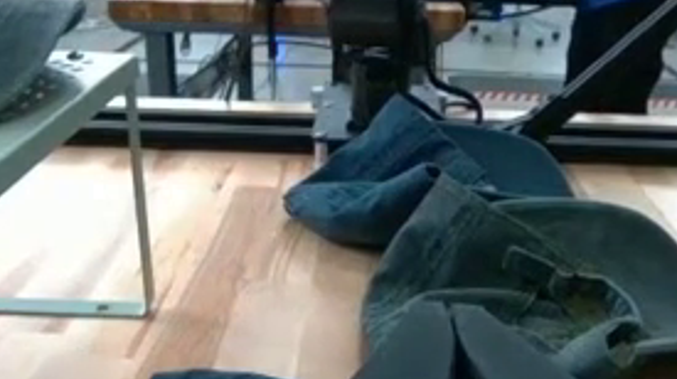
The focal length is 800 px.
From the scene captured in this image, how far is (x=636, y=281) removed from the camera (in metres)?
0.517

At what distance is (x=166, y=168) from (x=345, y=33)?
0.687 ft

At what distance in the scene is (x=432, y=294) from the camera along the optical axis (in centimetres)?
49.6

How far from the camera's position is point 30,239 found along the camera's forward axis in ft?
1.974

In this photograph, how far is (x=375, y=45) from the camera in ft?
2.423

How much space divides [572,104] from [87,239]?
49.0 centimetres

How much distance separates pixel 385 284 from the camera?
0.508 metres

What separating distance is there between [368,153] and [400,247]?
16.2 cm

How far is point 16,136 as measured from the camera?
12.30 inches

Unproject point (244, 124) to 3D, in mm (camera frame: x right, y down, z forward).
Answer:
(-99, -69, 863)

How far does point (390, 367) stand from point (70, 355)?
0.414 m

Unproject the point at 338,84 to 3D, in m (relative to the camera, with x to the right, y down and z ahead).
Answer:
(0.001, -0.103, 0.796)

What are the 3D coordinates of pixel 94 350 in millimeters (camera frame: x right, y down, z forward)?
(-140, 93, 462)

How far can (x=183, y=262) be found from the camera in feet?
1.875

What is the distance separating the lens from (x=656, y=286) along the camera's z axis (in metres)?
0.516

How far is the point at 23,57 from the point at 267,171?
16.46 inches

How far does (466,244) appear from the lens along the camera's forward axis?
51.0 centimetres

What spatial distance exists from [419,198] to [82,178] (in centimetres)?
32.9
